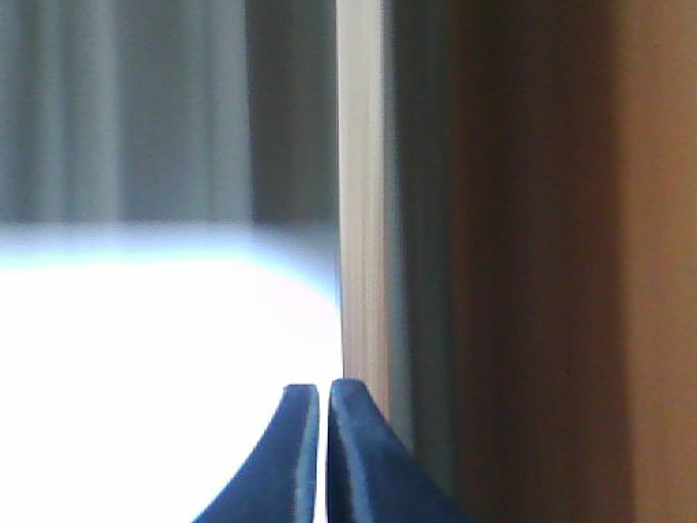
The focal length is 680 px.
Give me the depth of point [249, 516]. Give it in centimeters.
Approximately 7.5 centimetres.
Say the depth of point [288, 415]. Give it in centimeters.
Approximately 10.1 centimetres.
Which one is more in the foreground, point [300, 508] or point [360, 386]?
Point [300, 508].
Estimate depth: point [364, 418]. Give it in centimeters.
Approximately 10.3 centimetres.
